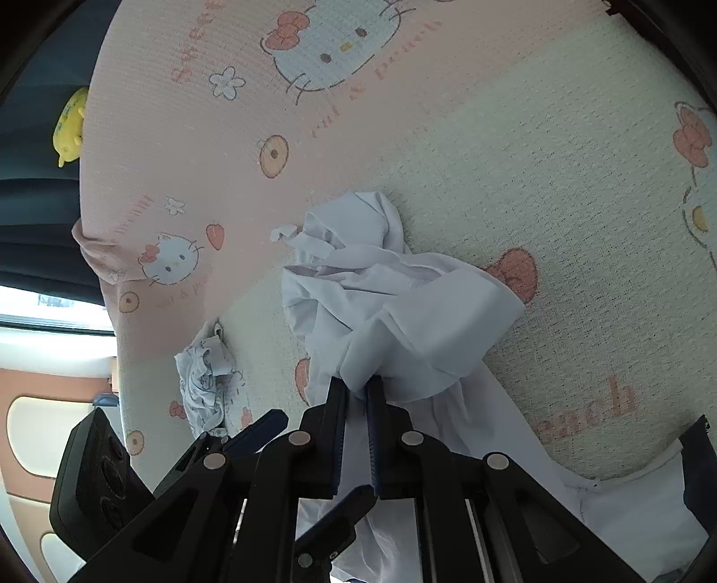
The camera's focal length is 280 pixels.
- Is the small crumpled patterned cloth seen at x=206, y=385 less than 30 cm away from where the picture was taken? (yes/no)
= No.
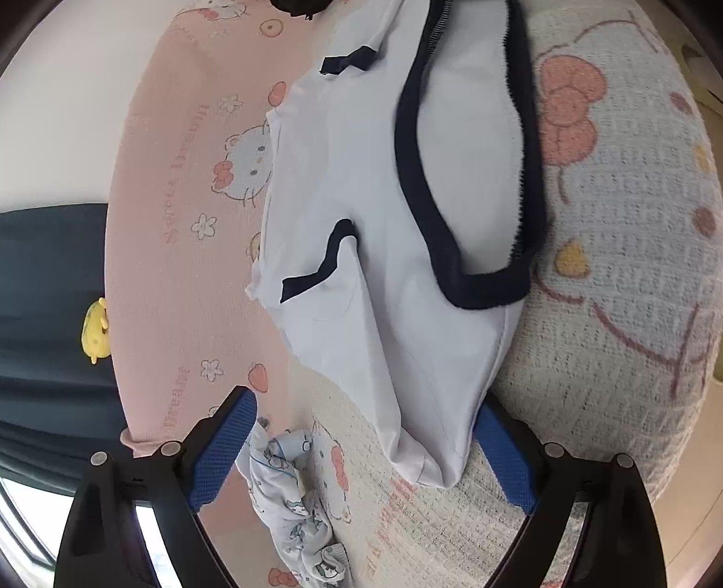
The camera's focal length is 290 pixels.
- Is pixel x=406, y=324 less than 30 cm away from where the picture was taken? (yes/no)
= Yes.
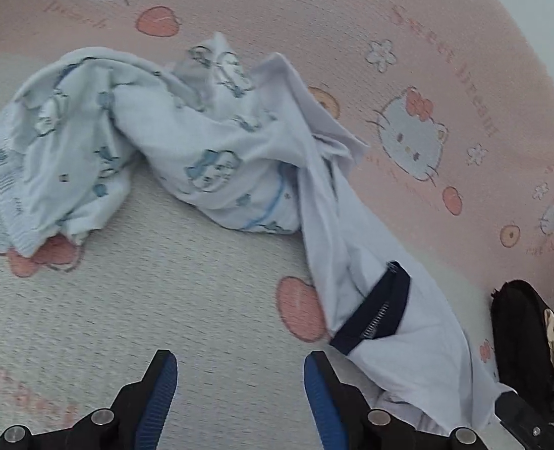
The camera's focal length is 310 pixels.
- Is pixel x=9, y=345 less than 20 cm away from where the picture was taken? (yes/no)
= Yes.
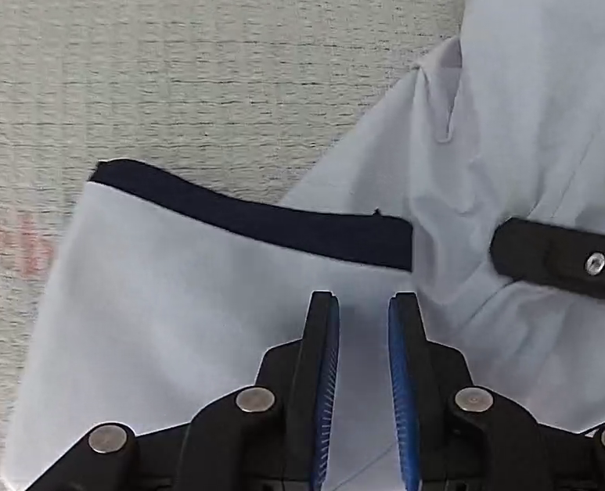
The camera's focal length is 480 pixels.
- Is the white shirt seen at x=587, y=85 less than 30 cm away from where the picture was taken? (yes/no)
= Yes.
